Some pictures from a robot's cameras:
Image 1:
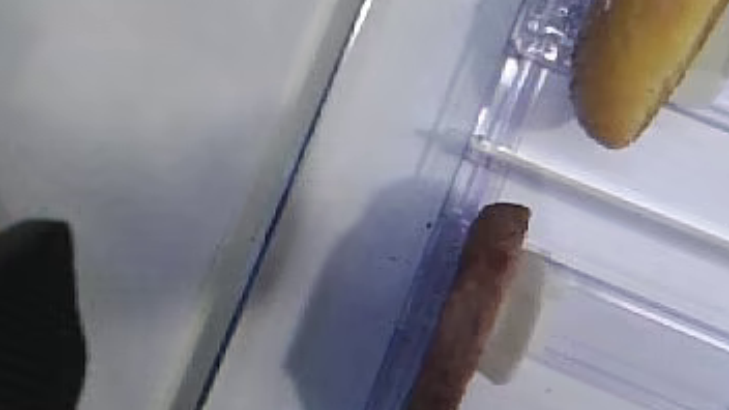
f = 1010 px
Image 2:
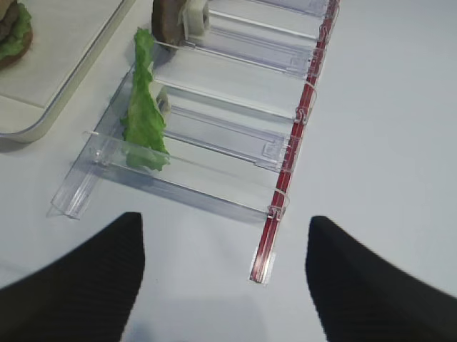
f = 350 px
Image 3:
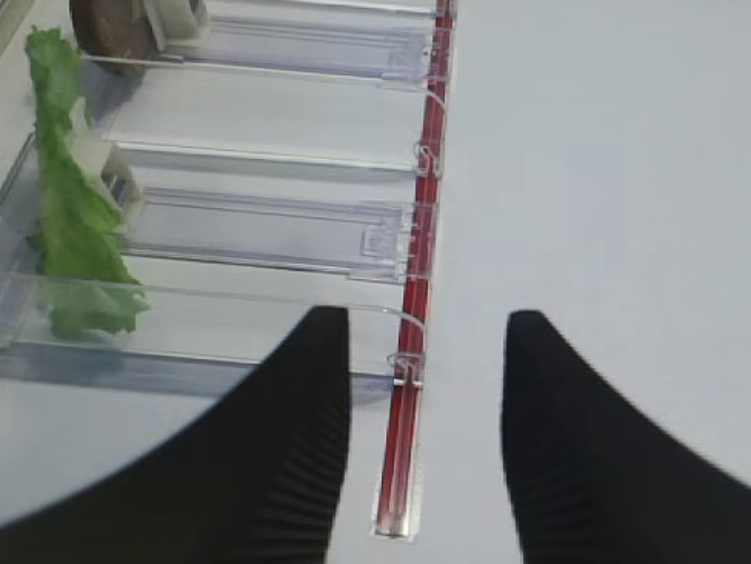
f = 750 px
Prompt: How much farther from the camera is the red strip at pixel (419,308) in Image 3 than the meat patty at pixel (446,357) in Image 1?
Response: 5.4 cm

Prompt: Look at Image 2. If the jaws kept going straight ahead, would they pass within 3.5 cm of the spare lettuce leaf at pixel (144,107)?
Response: no

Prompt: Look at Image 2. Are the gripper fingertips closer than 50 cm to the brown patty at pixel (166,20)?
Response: yes

